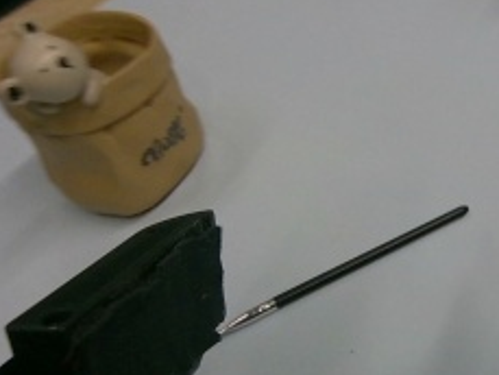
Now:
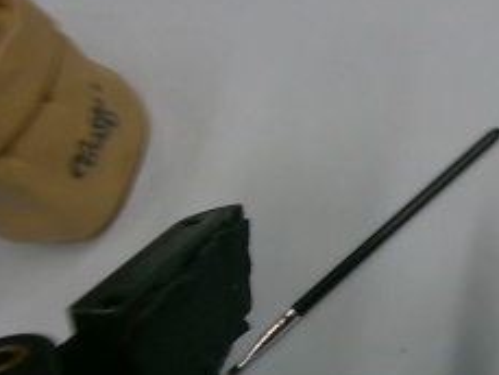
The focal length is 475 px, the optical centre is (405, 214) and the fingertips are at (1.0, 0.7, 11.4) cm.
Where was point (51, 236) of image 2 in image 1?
[104, 206]
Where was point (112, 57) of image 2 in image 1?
[192, 101]
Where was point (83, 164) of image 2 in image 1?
[151, 157]
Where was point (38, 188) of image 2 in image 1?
[115, 162]
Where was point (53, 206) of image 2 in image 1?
[118, 179]
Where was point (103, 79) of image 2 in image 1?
[186, 105]
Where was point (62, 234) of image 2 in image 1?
[112, 206]
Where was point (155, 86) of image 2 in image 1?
[216, 124]
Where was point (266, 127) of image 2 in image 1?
[292, 168]
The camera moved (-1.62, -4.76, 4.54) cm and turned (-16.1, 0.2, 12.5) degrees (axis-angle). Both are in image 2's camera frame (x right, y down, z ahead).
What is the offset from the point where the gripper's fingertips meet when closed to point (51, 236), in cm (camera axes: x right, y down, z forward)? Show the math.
Same point in image 1: (104, 206)
Lens distortion: small
Corrected for the turn = (104, 206) rotated by (16.1, -0.2, -12.5) degrees = (85, 138)
Disparity in y = 138 - 236 = -98 px
Pixels from centre = 138 - 214 = -76 px
Depth = (focal length * move down - pixels from centre * move ahead) / disparity = (475 * (-4.76) - (-76) * 4.54) / (-98) = (-2261 - (-345.04)) / (-98) = -1915.96 / (-98) = 19.6 cm
Right of the camera ~ -14.8 cm
Down from the camera ~ 0.9 cm
Offset = (right, down, depth) - fingertips = (-14.8, 0.9, 19.6) - (1.0, 0.7, 11.4) = (-15.8, 0.2, 8.2) cm
Would the fingertips close on that exact spot? no
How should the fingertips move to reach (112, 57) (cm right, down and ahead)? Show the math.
Same point in image 1: (192, 101)
Lens distortion: small
Corrected for the turn = (192, 101) rotated by (16.1, -0.2, -12.5) degrees = (132, 4)
Disparity in y = 4 - 57 = -53 px
Pixels from centre = 4 - 214 = -210 px
Depth = (focal length * move down - pixels from centre * move ahead) / disparity = (475 * (-4.76) - (-210) * 4.54) / (-53) = (-2261 - (-953.4)) / (-53) = -1307.6 / (-53) = 24.7 cm
Right of the camera ~ -15.4 cm
Down from the camera ~ -8.2 cm
Offset = (right, down, depth) - fingertips = (-15.4, -8.2, 24.7) - (1.0, 0.7, 11.4) = (-16.4, -8.9, 13.3) cm
Would the fingertips close on that exact spot? no
